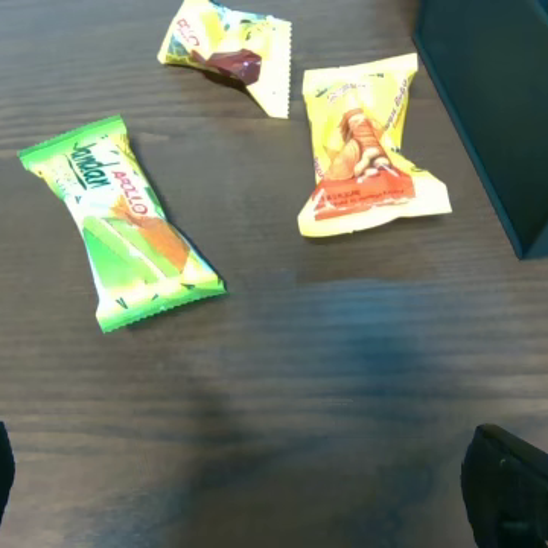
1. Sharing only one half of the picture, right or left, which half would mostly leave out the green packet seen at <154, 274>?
Right
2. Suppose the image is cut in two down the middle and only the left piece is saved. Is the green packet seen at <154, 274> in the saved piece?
Yes
